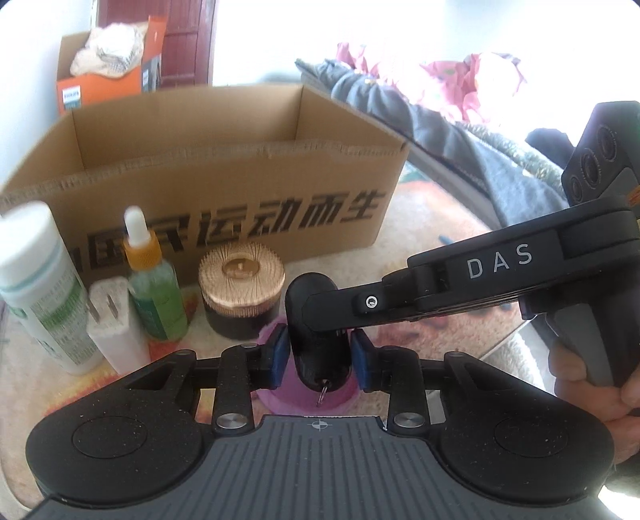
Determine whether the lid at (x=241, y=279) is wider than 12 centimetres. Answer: nope
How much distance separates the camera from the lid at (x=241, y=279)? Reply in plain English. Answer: About 17.7 centimetres from the camera.
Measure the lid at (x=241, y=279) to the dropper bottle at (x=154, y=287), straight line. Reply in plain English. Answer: About 5.3 centimetres apart.
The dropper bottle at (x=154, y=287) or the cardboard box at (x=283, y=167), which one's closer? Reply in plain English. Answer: Closer: the dropper bottle
